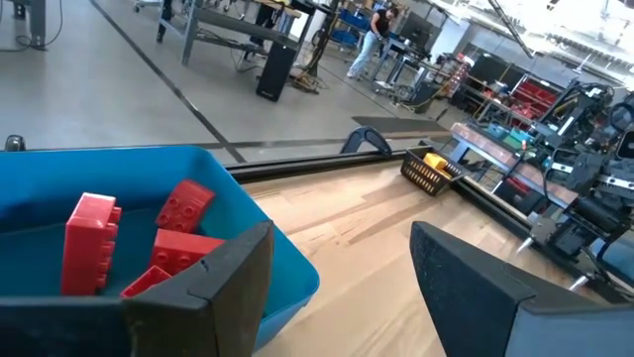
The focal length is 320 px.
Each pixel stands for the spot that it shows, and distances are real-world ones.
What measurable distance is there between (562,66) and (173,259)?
18.858 ft

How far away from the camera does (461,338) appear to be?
3.10 inches

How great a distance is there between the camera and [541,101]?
4566mm

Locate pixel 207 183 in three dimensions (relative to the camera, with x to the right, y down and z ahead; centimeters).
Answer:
(-10.7, 0.2, 30.9)

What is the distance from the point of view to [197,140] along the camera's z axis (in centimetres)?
223.4

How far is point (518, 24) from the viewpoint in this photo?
455.2cm

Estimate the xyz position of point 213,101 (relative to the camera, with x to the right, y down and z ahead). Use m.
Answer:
(-0.956, -0.725, 2.899)

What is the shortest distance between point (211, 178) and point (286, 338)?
157 millimetres

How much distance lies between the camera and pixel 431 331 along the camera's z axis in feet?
1.10

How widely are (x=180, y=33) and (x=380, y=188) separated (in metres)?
3.67

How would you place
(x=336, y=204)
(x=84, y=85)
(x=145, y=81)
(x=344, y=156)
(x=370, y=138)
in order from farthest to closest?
(x=145, y=81), (x=84, y=85), (x=370, y=138), (x=344, y=156), (x=336, y=204)

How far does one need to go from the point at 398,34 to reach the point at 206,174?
5462mm

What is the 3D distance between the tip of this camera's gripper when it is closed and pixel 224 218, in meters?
0.21

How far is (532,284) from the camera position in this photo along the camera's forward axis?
66 millimetres

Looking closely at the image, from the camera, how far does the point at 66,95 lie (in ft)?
6.57

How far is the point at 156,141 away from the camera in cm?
200.1

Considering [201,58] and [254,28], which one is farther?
[201,58]

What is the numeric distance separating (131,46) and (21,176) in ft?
11.81

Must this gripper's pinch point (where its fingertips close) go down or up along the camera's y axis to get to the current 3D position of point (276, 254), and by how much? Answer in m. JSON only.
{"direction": "down", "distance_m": 0.039}

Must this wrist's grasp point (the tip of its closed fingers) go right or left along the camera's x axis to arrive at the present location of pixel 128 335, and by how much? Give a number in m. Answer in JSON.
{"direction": "left", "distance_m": 0.031}

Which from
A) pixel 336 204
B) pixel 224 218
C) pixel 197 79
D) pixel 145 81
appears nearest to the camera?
pixel 224 218

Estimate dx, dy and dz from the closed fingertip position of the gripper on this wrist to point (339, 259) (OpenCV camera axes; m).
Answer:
(0.013, 0.070, 0.259)

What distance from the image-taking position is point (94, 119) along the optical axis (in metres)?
1.92

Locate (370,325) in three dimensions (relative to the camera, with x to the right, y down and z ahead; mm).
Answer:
(50, 138, 307)

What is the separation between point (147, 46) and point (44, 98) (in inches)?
67.37

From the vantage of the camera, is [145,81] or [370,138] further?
[145,81]

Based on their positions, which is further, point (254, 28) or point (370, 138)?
point (254, 28)
